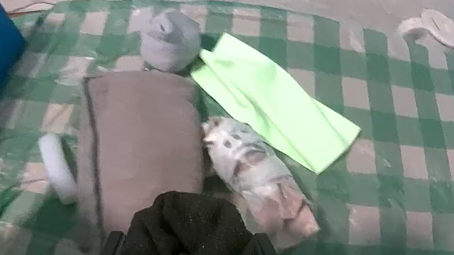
The plastic bag at [278, 210] has a width of 4 cm.
Depth-wise, of the lime green cloth at [252, 89] and the plastic bag at [278, 210], the nearer is the plastic bag.
Measured in 3D, the distance from the plastic bag at [278, 210] to the lime green cloth at [252, 89] is 13 cm.
